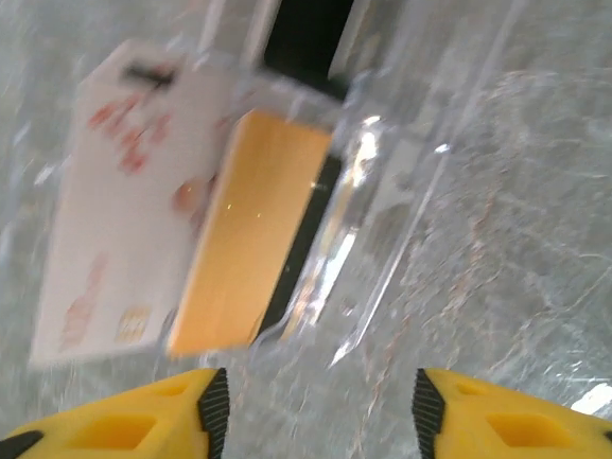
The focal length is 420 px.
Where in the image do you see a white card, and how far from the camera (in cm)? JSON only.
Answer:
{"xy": [123, 204], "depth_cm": 12.2}

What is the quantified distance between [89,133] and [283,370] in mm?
147

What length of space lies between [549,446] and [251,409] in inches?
7.39

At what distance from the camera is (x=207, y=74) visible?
4.84 inches

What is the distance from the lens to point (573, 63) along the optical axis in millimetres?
146

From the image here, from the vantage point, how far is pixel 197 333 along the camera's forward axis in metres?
0.15

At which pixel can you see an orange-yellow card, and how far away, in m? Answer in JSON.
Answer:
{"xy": [251, 233], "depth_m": 0.142}

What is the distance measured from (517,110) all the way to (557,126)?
1.6cm

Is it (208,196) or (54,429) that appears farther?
(208,196)

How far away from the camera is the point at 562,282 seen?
15.8 cm

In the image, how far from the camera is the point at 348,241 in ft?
0.62

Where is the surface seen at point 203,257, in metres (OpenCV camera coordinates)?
(-0.033, 0.009, 0.135)

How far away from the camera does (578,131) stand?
14.9 centimetres

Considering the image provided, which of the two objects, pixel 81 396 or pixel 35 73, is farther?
pixel 81 396

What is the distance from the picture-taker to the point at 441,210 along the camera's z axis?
0.17 m

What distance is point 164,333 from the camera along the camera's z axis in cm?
14.8

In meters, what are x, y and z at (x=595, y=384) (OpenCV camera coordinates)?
(0.115, 0.062, 0.159)

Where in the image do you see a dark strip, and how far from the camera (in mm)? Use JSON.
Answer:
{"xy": [304, 244], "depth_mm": 161}

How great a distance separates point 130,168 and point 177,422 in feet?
0.26

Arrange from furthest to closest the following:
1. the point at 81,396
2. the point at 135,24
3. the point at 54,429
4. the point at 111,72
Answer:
the point at 81,396, the point at 135,24, the point at 111,72, the point at 54,429
